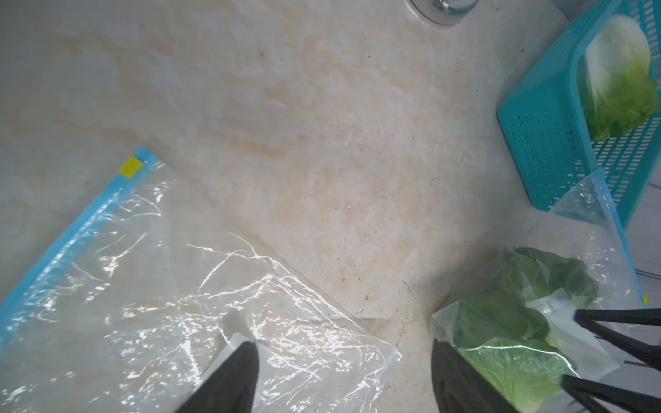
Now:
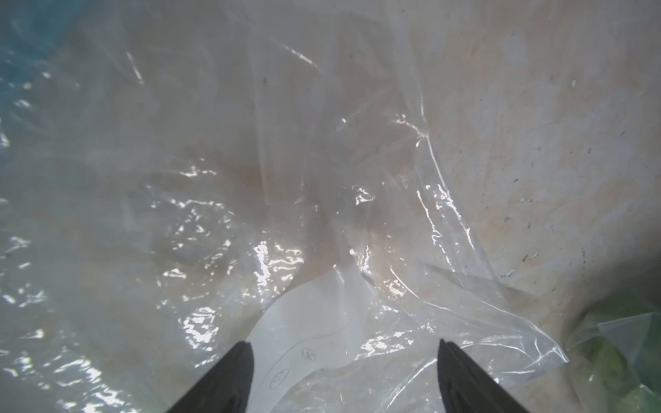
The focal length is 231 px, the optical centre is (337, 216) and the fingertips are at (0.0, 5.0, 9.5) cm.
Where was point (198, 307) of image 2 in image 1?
[148, 395]
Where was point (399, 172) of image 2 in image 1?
[263, 278]
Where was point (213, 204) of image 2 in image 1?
[151, 329]
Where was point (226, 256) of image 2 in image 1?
[163, 357]
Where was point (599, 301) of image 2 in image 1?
[434, 307]
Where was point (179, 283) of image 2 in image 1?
[135, 381]
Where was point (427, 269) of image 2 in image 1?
[302, 324]
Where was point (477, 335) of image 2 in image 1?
[351, 355]
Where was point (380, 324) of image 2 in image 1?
[281, 370]
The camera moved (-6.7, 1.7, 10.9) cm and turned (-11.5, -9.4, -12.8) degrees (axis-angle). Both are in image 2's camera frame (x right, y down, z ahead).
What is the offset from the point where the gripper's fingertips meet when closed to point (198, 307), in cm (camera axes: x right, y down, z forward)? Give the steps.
In image 1: (148, 395)
Lens distortion: small, but non-square pixels can throw off triangulation
Depth ≈ 11.5 cm
Right of the camera ≈ -6.9 cm
Down from the camera ≈ 4.3 cm
From the fingertips = (right, down, depth) - fingertips = (-6.9, 4.3, 11.5) - (0.0, 5.0, 9.5) = (-6.9, -0.7, 2.0) cm
Is that point where the fingertips would close? no
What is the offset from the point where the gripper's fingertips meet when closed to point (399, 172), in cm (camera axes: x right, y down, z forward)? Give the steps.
In image 1: (263, 278)
Lens distortion: small
Corrected for the turn = (263, 278) rotated by (11.5, 9.4, 12.8) degrees = (298, 217)
Parallax in x = 298 - 399 = -101 px
Pixels from centre = 298 - 337 = -39 px
Depth = (focal length * move right - pixels from centre * move ahead) / parallax = (231 * (-6.7) - (-39) * 10.9) / (-101) = (-1547.7 - (-425.1)) / (-101) = -1122.6 / (-101) = 11.1 cm
Right of the camera = (x - centre x) * depth / focal length = (399 - 337) * 11.1 / 231 = 3.0 cm
Down from the camera = (y - centre y) * depth / focal length = (172 - 216) * 11.1 / 231 = -2.1 cm
From the fingertips = (right, down, depth) - fingertips = (3.0, -2.1, 11.1) - (0.0, 5.0, 9.5) = (3.0, -7.1, 1.6) cm
Is that point where the fingertips would close? no
